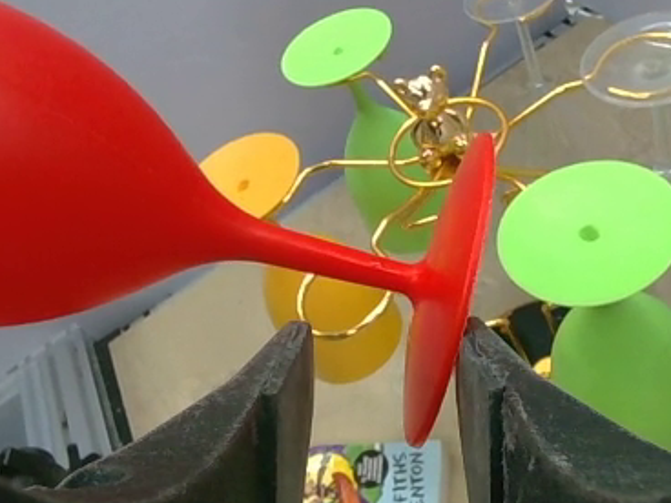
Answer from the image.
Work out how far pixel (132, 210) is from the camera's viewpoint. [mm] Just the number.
159
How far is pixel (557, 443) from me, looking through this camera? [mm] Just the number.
80
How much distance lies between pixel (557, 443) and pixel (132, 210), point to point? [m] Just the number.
0.109
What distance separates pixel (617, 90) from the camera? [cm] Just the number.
33.1
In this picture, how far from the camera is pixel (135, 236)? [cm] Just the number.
16.1
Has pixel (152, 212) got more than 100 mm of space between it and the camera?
yes
